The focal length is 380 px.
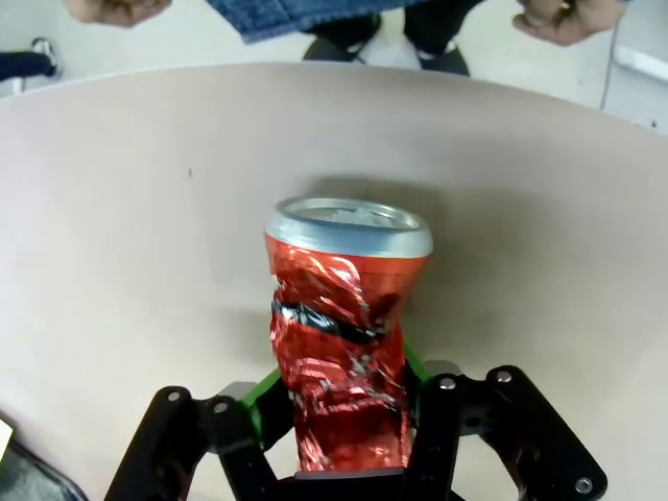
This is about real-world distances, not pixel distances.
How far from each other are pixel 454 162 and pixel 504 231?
3.3 centimetres

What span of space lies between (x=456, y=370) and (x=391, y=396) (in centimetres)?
2.3

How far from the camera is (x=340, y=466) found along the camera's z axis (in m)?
0.110

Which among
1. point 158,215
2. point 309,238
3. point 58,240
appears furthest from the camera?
point 58,240

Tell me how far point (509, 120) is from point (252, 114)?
0.099m

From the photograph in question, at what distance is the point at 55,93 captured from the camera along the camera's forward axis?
0.158m

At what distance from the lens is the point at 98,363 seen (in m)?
0.205

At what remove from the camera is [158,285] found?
0.175 metres

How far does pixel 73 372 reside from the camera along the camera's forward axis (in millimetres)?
215

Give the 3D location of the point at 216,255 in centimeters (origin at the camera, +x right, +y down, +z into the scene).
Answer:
(-5.2, -0.1, 16.3)

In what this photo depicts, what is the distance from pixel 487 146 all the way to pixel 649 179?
2.93 inches

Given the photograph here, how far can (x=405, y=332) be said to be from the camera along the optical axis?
0.510ft

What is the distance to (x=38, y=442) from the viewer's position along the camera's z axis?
0.908 ft

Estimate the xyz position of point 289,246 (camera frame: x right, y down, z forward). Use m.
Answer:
(-0.013, -0.003, 0.106)

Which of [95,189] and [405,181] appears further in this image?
[95,189]

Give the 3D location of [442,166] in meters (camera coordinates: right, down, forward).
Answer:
(0.040, -0.033, 0.133)

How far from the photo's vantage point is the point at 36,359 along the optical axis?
0.226 meters

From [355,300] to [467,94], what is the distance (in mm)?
85

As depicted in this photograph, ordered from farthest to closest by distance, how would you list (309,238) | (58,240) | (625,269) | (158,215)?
(58,240) → (158,215) → (625,269) → (309,238)

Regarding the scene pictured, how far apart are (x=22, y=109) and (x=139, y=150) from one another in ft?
0.368

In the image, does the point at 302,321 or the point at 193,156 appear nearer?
the point at 302,321

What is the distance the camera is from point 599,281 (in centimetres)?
13.1

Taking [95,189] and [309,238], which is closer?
[309,238]
